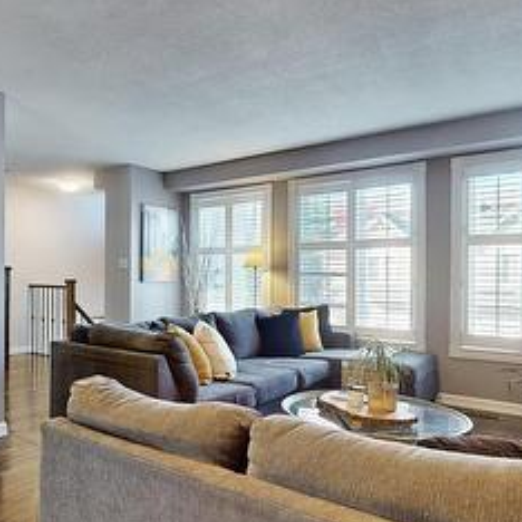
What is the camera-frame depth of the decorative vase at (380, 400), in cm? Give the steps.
Opposite edges: (383, 380), (383, 415)
Real size parallel to the image plane ≈ 17.9 cm
Size in the image = 415 - 380 = 35 px
Focal length ≈ 530 px
Depth = focal length × real size / size in the image = 530 × 17.9 / 35 = 271.1 cm
